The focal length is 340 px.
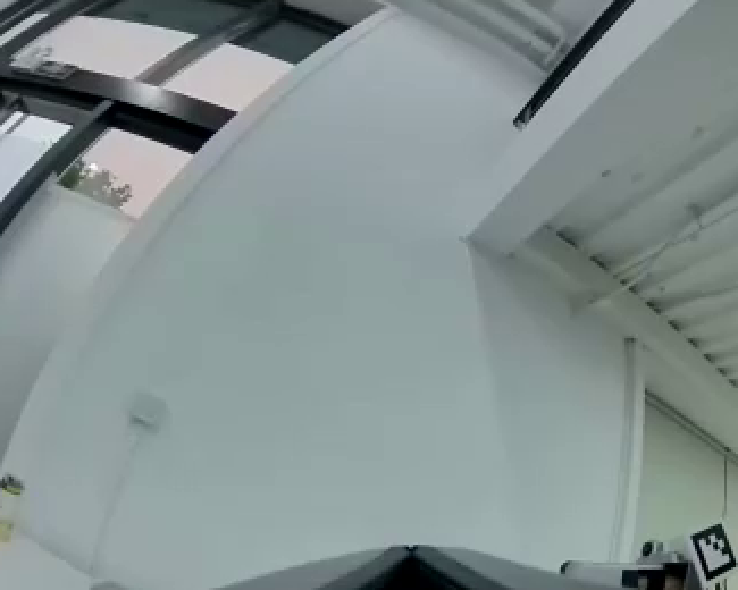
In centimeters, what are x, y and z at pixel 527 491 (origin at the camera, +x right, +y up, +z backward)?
(61.7, -74.8, -109.0)

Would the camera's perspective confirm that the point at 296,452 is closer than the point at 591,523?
Yes

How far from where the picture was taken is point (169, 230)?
47.61 inches

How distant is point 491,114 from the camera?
2216 mm

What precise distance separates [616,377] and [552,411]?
0.586m

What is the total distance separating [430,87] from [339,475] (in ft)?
7.508

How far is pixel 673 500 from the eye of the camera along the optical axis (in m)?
1.474

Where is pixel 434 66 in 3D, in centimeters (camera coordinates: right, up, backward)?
(41.4, 164.0, -231.6)

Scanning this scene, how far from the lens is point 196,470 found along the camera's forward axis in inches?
34.22

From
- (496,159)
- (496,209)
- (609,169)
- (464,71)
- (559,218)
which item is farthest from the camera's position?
(464,71)

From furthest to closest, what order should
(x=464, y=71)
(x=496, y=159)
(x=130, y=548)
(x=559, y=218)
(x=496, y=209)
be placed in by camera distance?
(x=464, y=71)
(x=496, y=159)
(x=559, y=218)
(x=496, y=209)
(x=130, y=548)

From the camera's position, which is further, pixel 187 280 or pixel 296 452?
pixel 187 280

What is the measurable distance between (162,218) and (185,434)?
76.4 cm

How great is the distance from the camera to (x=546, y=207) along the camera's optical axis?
1.257 metres

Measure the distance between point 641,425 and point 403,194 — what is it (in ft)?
5.609

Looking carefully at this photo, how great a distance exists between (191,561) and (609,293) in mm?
2055

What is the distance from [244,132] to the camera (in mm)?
1496

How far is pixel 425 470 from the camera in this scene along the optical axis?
1.032 meters

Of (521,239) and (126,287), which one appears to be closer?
(126,287)

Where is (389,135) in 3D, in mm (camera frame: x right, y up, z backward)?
(90, 827, -1770)

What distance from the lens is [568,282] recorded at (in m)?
1.559

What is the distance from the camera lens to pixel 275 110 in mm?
1642

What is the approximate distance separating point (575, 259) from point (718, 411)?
1854 millimetres
